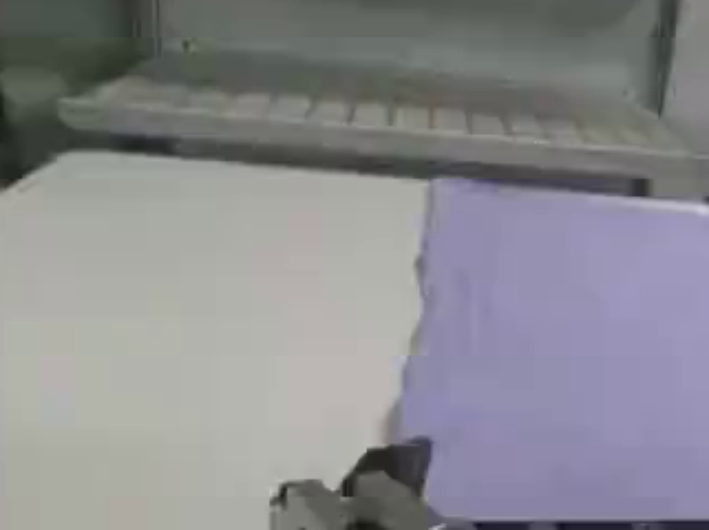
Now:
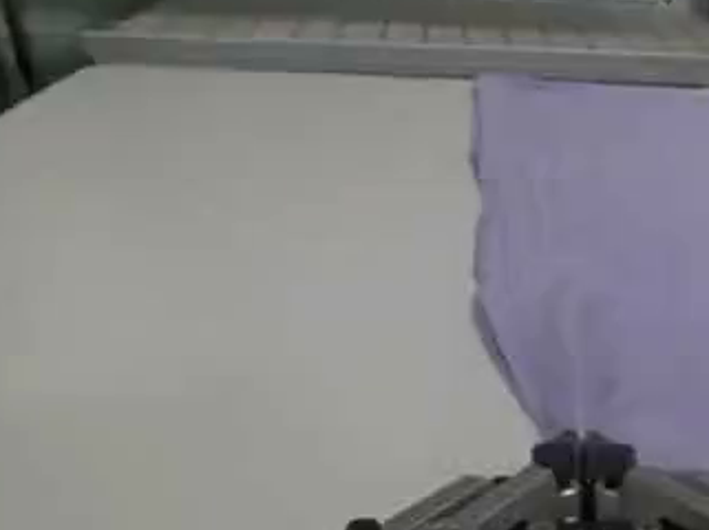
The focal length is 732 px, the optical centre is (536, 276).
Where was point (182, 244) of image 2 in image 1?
[148, 343]
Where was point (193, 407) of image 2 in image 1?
[151, 506]
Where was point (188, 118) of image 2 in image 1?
[160, 210]
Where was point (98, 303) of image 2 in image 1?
[70, 401]
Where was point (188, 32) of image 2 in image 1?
[164, 102]
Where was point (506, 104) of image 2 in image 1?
[456, 208]
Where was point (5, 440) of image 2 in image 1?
out of view
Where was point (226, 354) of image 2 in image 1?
[183, 455]
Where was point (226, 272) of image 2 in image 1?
[187, 374]
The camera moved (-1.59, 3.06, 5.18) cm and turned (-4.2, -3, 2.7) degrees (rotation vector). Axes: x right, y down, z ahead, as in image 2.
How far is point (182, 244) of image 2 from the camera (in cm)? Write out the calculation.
In image 1: (148, 343)
Lens distortion: small
Without the rotation = (148, 343) rotated by (4.2, 3, -2.7) degrees = (200, 305)
Disparity in y = 305 - 244 = 61 px
Pixels from centre = 305 - 276 = 29 px
Depth = (focal length × move down - pixels from centre × move ahead) / disparity = (732 × 3.06 - 29 × 5.18) / 61 = (2239.92 - 150.22) / 61 = 2089.7 / 61 = 34.3 cm
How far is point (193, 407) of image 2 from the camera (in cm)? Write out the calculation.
In image 1: (151, 506)
Lens distortion: small
Without the rotation = (151, 506) rotated by (4.2, 3, -2.7) degrees = (215, 459)
Disparity in y = 459 - 407 = 52 px
Pixels from centre = 459 - 276 = 183 px
Depth = (focal length × move down - pixels from centre × move ahead) / disparity = (732 × 3.06 - 183 × 5.18) / 52 = (2239.92 - 947.94) / 52 = 1291.98 / 52 = 24.8 cm
